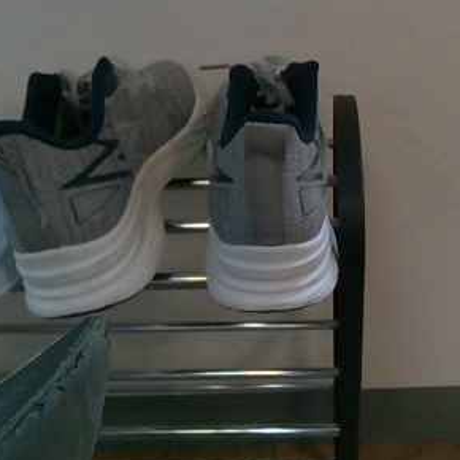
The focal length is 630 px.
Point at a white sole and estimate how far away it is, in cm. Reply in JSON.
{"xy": [251, 278], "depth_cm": 36.7}
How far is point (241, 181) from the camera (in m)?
0.36
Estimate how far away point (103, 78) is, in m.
0.41
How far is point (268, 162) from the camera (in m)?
0.36
